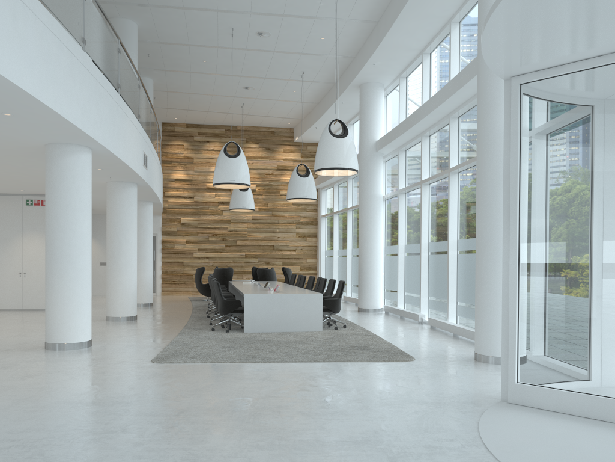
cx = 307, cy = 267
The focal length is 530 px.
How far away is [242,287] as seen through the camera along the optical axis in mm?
12562

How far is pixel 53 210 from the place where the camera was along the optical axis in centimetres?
797

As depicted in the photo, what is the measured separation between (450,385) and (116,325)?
758 centimetres

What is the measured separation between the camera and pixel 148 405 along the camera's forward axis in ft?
16.3

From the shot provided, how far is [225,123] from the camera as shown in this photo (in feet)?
67.8

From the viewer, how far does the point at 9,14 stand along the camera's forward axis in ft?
17.0

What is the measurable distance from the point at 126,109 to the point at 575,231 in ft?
26.0

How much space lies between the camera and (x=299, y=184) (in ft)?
48.6

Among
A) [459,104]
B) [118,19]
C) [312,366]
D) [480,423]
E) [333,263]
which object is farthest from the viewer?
[333,263]

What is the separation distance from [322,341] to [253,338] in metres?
1.23

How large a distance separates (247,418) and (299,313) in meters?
5.61

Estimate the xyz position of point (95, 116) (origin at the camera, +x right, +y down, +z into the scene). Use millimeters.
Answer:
(-3080, -2195, 7726)

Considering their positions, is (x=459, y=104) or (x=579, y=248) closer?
(x=579, y=248)

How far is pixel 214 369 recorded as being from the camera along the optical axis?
668 cm

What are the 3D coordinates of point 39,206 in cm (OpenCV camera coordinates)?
(-712, -165, 1418)

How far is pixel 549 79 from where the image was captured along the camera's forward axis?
16.0 ft

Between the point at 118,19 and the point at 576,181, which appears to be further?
the point at 118,19

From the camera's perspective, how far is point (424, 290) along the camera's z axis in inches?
476

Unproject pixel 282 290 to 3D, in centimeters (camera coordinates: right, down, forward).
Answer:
(-53, 47, 1136)

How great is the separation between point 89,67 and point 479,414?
6.73 metres

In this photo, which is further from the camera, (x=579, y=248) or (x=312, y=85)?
(x=312, y=85)

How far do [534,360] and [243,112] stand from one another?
16176 mm

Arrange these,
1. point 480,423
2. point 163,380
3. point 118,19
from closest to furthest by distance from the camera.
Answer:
point 480,423 → point 163,380 → point 118,19
